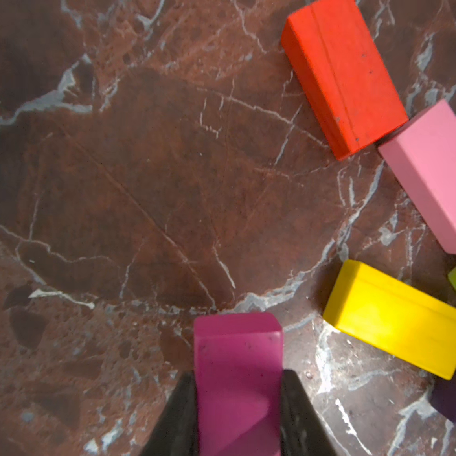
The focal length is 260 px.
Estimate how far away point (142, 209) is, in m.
0.118
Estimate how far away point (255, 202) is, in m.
0.123
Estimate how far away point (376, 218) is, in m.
0.128
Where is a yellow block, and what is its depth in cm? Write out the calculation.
Pixel: (376, 308)
Opposite edges: (383, 350), (412, 288)
Span in the image = √((412 - 383)² + (350 - 288)²) = 68 px
Actual span ≈ 2.8 cm
Distance = focal length × actual span / span in the image = 260 × 2.8 / 68 = 10.7 cm
